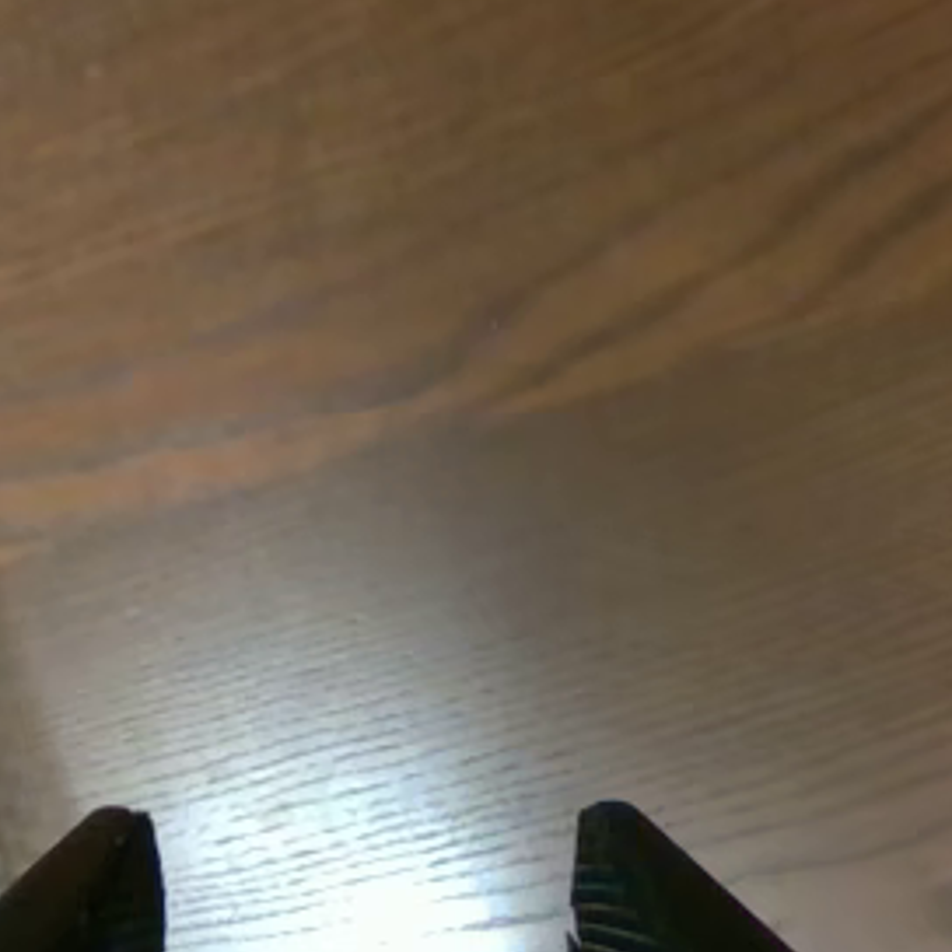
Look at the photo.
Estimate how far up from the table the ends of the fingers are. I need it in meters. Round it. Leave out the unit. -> 0.26
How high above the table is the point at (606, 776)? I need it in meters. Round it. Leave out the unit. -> 0.00
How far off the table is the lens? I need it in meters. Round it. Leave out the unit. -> 0.34
